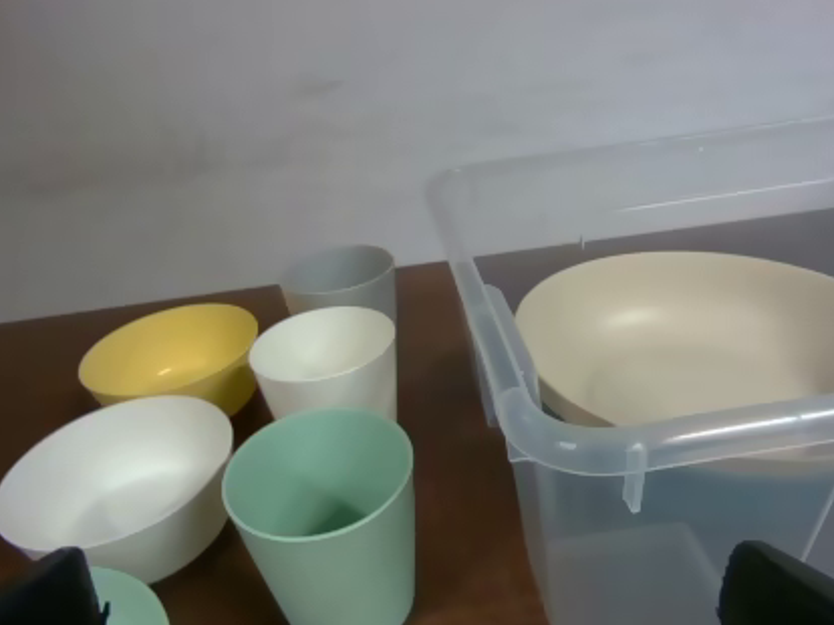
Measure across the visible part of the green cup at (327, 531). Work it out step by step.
True span ≈ 6.3 cm
Opposite edges: (242, 535), (413, 529)
Span in the image = √((413 - 242)² + (535 - 529)²) = 171 px
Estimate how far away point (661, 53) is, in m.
0.538
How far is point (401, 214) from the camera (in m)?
0.593
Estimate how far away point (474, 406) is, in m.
0.408
